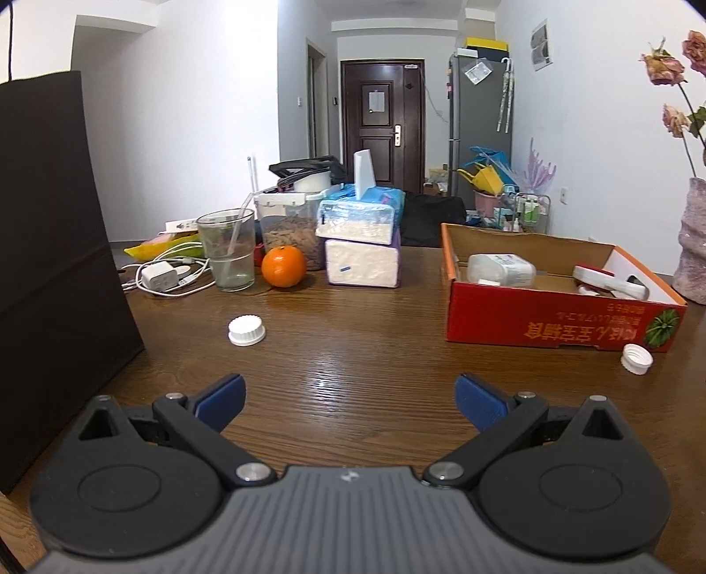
Operator: Quick one: depth of the frosted plastic container located at x=503, y=270 in mm? Leave out the unit.
Robot: 417
Operator: To grasp the white ribbed bottle cap located at x=246, y=330, what opening width is needed in mm? Leave out the unit.
Robot: 41
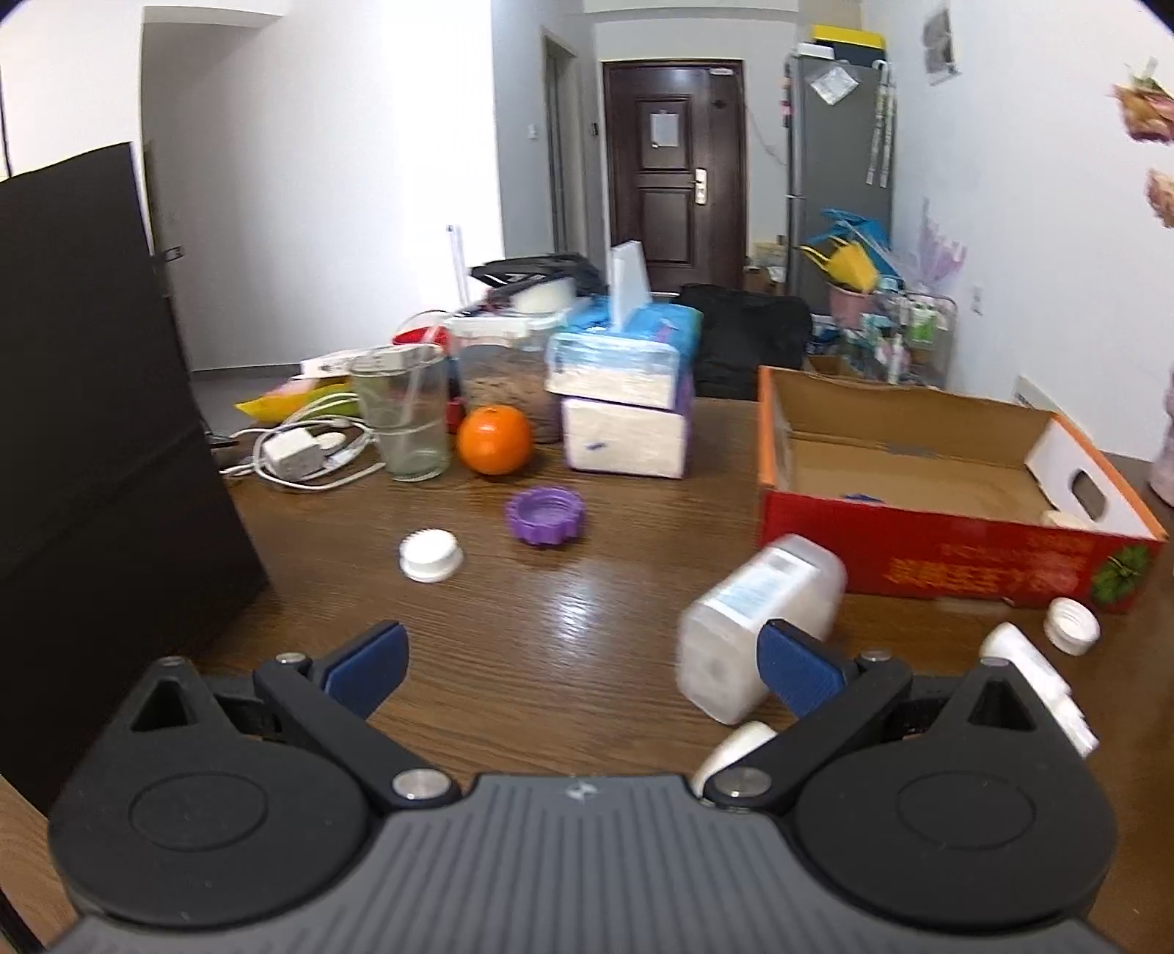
Operator: Quick one: depth of the white cap located at x=430, y=555 in mm? Leave out the unit.
Robot: 365
Operator: To grasp the white cap located at x=430, y=555, what opening width is needed in mm? Leave out the unit.
Robot: 44
